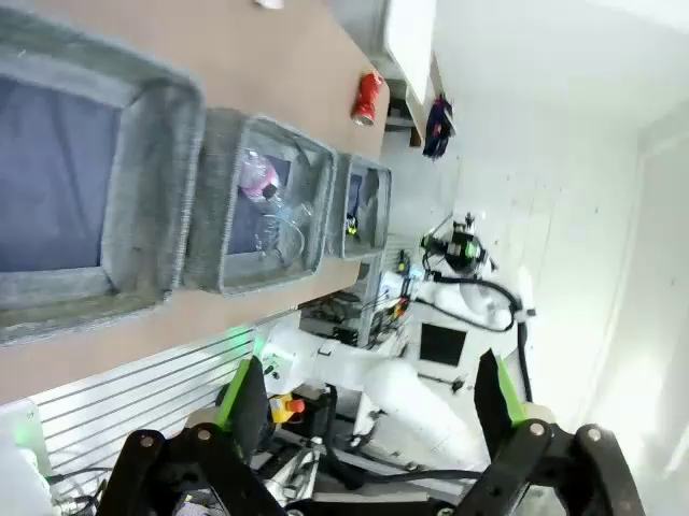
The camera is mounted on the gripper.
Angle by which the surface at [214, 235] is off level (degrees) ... 89
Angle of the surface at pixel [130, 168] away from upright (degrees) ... 68
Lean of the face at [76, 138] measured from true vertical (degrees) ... 89
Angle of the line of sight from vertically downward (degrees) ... 71
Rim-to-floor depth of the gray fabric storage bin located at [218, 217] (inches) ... 3.1
